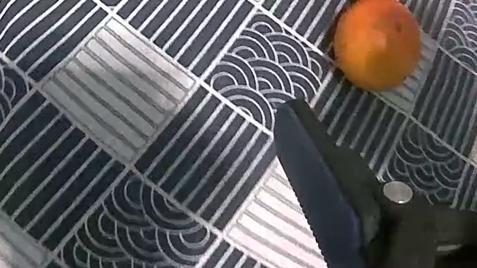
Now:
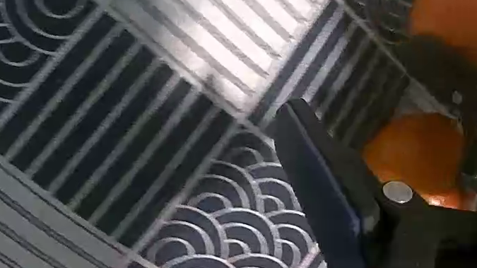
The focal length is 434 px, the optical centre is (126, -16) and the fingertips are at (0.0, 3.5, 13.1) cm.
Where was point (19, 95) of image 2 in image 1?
out of view
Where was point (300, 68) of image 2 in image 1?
out of view
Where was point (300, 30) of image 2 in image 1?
out of view
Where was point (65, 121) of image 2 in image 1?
[159, 3]
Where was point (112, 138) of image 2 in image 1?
[185, 13]
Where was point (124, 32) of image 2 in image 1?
out of view
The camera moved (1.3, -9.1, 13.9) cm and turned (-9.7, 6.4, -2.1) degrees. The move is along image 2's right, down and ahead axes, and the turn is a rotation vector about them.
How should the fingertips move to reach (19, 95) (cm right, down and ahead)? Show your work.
Match in image 1: out of view, so can't triangulate
Estimated depth: about 15.9 cm
Right of the camera: about -4.1 cm
Down from the camera: about 4.3 cm
From the fingertips = (right, down, depth) - fingertips = (-4.1, 4.3, 15.9) - (0.0, 3.5, 13.1) = (-4.1, 0.8, 2.8) cm
Would closing now pinch that exact spot? no
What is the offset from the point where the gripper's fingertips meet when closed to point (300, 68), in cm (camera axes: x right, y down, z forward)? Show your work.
Match in image 1: out of view, so can't triangulate
Estimated depth: about 18.1 cm
Right of the camera: about 7.8 cm
Down from the camera: about 3.8 cm
From the fingertips = (right, down, depth) - fingertips = (7.8, 3.8, 18.1) - (0.0, 3.5, 13.1) = (7.8, 0.3, 5.0) cm
Would closing now pinch that exact spot? no
